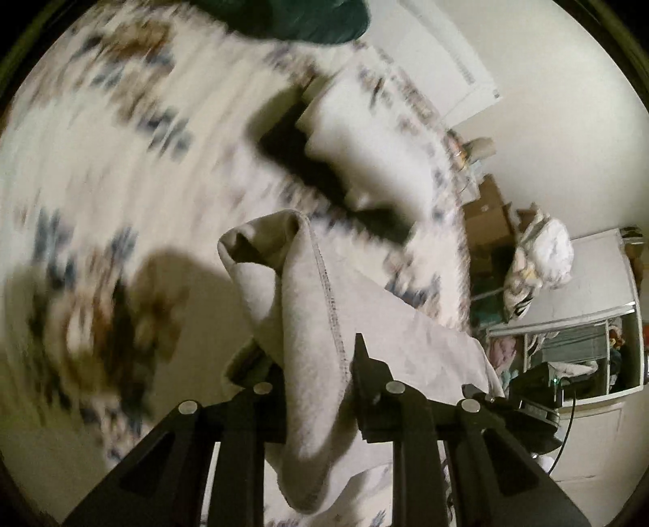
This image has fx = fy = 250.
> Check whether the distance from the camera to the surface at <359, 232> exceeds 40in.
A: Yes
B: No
B
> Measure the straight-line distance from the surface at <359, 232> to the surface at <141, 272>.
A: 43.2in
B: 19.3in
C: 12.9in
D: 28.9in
C
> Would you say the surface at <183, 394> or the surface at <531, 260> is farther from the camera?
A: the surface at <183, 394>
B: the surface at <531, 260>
B
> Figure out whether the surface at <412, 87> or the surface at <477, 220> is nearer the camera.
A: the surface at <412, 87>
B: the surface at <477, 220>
A
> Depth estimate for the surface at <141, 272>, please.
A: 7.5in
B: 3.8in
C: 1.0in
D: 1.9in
A
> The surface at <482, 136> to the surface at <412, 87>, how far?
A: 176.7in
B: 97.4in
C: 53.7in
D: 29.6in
D
